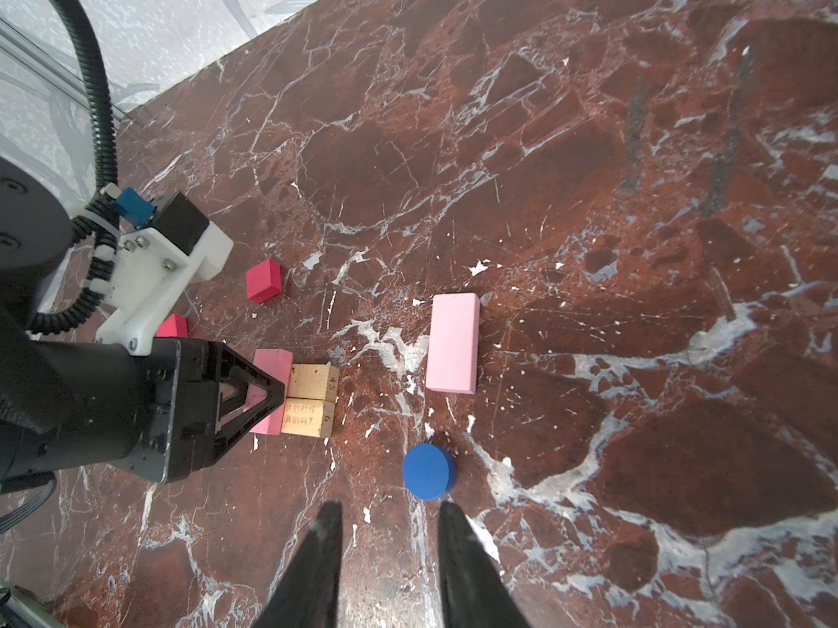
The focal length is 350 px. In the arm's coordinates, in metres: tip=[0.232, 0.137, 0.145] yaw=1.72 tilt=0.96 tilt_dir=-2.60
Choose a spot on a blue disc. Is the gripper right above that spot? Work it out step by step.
Blue disc: pixel (427, 469)
Spot straight below the gripper: (493, 492)
Gap right in the picture ≈ -0.035 m
Gap up in the picture ≈ 0.011 m
Picture right, in the arm's axes = (cos(yaw), sin(yaw)) = (cos(1.72), sin(1.72)) = (-0.149, 0.989)
Picture up, in the arm's axes = (-sin(yaw), cos(yaw)) = (-0.989, -0.149)
Move = gap right × picture right + gap up × picture up = -0.035 × (-0.149, 0.989) + 0.011 × (-0.989, -0.149) = (-0.006, -0.036) m
Goal = tip + move = (0.232, 0.137) + (-0.006, -0.036) = (0.226, 0.101) m
Distance to move = √((-0.006)² + (-0.036)²) = 0.036 m
Lined up (within 0.02 m)? 0.036 ≥ 0.02, so no
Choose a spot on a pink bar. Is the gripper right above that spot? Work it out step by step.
Pink bar: pixel (452, 362)
Spot straight below the gripper: (493, 492)
Gap right in the picture ≈ -0.015 m
Gap up in the picture ≈ 0.070 m
Picture right, in the arm's axes = (cos(yaw), sin(yaw)) = (cos(1.72), sin(1.72)) = (-0.149, 0.989)
Picture up, in the arm's axes = (-sin(yaw), cos(yaw)) = (-0.989, -0.149)
Move = gap right × picture right + gap up × picture up = -0.015 × (-0.149, 0.989) + 0.070 × (-0.989, -0.149) = (-0.067, -0.025) m
Goal = tip + move = (0.232, 0.137) + (-0.067, -0.025) = (0.165, 0.112) m
Distance to move = √((-0.067)² + (-0.025)²) = 0.072 m
Lined up (within 0.02 m)? 0.072 ≥ 0.02, so no
